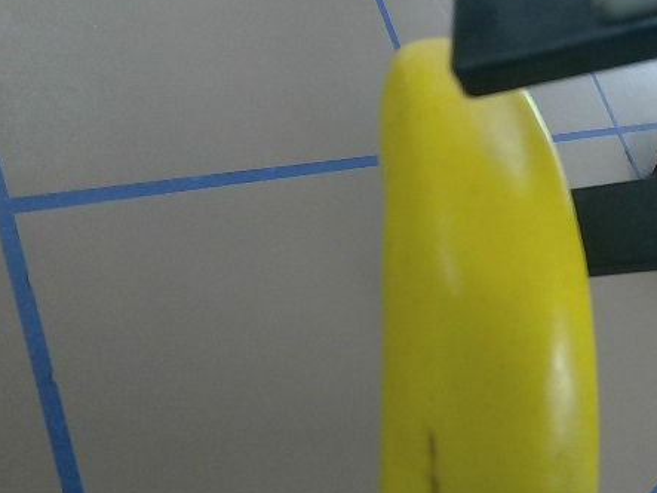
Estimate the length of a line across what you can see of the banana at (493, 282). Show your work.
Real size ≈ 4.5 cm
Endpoints: (385, 281), (586, 283)
Size in pixels = sqrt((586 - 385)^2 + (283 - 281)^2) = 201 px
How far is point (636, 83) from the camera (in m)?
1.102
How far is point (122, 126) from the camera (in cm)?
47.0
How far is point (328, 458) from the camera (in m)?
0.475
